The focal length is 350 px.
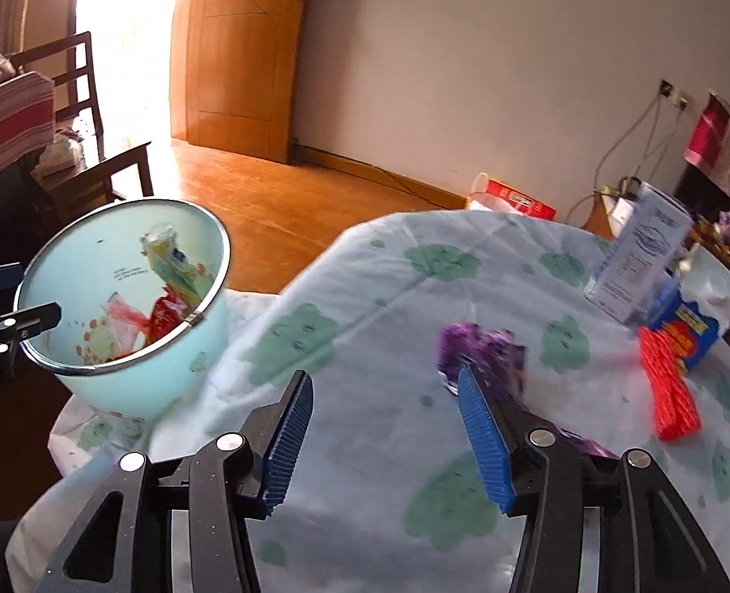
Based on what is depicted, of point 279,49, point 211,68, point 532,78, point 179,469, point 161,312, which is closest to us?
point 179,469

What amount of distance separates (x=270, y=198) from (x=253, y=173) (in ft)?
0.97

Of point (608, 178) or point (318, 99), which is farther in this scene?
point (318, 99)

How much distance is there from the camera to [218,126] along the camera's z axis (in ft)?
5.81

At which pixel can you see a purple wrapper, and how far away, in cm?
[485, 347], 18.9 cm

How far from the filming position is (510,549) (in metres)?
0.13

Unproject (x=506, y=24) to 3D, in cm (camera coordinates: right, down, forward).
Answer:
(59.7, -117.6, 105.8)

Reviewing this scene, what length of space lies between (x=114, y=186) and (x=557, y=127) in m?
2.04

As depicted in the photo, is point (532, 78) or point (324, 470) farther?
point (532, 78)

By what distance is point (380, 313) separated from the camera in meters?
0.23

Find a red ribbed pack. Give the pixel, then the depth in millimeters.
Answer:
[669, 386], 190 millimeters

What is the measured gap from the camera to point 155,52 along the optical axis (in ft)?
6.43

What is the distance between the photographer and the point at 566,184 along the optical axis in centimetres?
138.6

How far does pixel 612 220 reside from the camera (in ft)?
3.62

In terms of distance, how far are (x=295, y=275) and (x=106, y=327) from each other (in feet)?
2.82

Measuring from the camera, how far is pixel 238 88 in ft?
5.15

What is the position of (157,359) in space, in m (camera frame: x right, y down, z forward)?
(-0.136, 0.041, 0.193)

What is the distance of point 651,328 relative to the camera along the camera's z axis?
25.8 cm

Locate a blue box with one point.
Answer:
(689,325)

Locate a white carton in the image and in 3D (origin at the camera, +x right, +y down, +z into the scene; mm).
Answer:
[639,257], at (253, -34, 245)

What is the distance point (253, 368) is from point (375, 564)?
12.1cm
